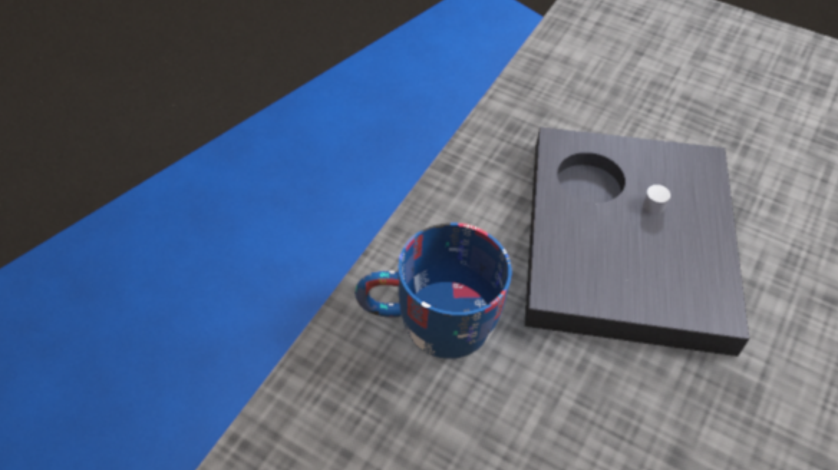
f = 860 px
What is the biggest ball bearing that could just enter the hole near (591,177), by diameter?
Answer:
5.2 centimetres.
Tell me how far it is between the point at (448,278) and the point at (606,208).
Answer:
13.3 centimetres.
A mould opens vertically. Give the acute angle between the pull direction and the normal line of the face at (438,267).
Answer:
82°.
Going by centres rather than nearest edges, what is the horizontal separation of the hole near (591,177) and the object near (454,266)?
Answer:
16.5 centimetres.
